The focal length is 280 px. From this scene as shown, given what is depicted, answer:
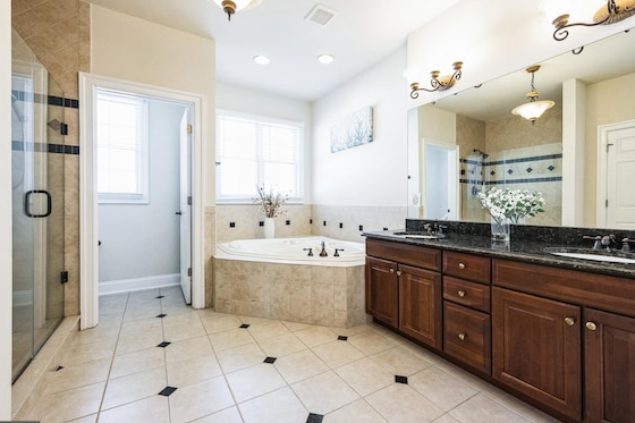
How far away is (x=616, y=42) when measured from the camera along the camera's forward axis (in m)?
1.48

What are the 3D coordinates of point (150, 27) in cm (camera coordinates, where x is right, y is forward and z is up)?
(-157, 263, 174)

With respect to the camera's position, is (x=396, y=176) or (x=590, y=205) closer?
(x=590, y=205)

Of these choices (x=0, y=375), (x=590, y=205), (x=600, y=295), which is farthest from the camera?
(x=590, y=205)

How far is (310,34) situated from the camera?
8.83 ft

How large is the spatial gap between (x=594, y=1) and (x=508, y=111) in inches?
26.9

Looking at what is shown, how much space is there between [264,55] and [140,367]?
3060 millimetres

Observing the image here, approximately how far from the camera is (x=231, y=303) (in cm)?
281

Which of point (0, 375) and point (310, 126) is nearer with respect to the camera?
point (0, 375)

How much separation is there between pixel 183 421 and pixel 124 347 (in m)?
1.08

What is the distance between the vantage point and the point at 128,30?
256 centimetres

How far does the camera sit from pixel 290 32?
8.73 feet

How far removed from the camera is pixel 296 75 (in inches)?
139

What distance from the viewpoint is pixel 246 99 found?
395cm

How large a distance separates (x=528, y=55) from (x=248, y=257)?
110 inches

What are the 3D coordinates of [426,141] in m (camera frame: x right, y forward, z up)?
(1.03, 2.58, 0.66)

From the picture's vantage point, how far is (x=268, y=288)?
8.78ft

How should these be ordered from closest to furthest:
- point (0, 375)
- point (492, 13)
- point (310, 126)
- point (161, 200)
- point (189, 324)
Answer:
point (0, 375) < point (492, 13) < point (189, 324) < point (161, 200) < point (310, 126)

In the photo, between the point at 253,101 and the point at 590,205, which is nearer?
the point at 590,205

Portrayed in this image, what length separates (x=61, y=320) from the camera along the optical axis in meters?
2.37

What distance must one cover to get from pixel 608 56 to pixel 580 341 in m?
1.57

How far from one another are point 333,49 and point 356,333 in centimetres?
282

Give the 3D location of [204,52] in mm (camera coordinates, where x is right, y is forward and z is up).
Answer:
(-1158, 2868, 1643)
